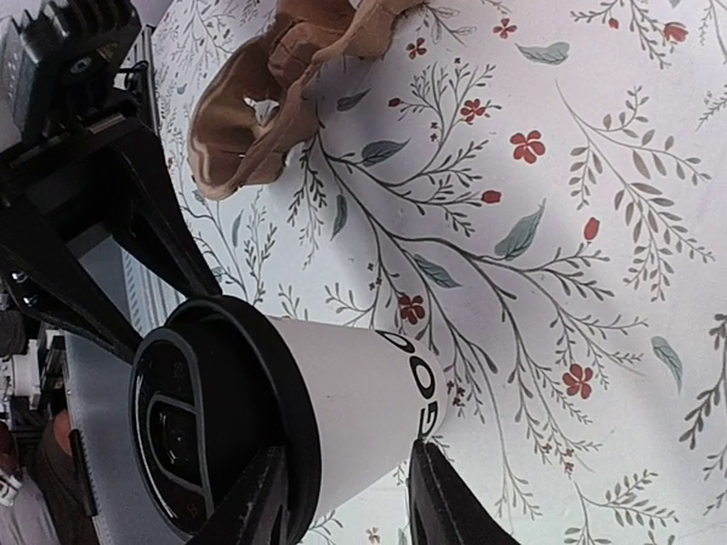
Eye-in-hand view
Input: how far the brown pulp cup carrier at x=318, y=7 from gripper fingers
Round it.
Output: 27 centimetres
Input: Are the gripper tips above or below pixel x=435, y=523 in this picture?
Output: above
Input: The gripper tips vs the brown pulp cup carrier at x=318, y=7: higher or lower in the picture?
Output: lower
